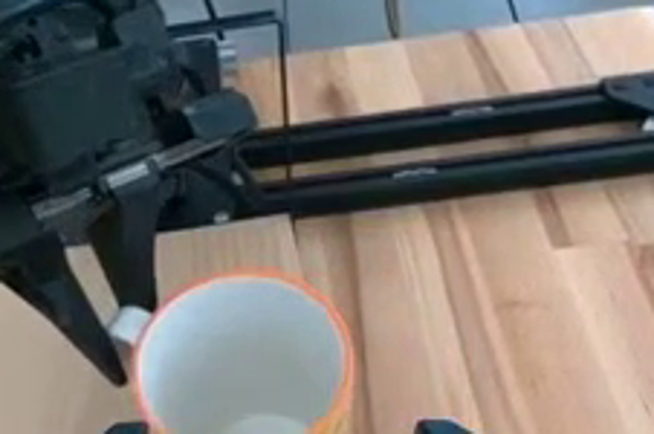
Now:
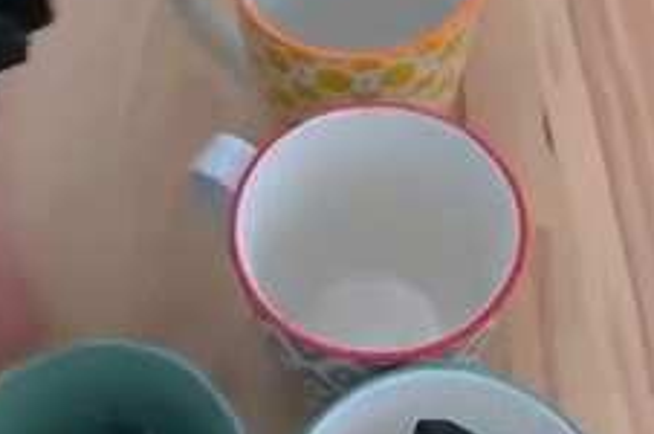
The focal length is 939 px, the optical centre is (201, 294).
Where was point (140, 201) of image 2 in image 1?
out of view
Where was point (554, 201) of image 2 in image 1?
out of view
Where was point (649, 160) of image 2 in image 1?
out of view
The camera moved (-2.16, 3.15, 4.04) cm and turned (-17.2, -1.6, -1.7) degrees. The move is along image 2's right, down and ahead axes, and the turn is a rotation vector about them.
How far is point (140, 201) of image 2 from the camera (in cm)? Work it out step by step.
In image 1: out of view, so can't triangulate
Estimated depth ≈ 42.1 cm
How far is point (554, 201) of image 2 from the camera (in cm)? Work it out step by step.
In image 1: out of view, so can't triangulate
Estimated depth ≈ 43.0 cm
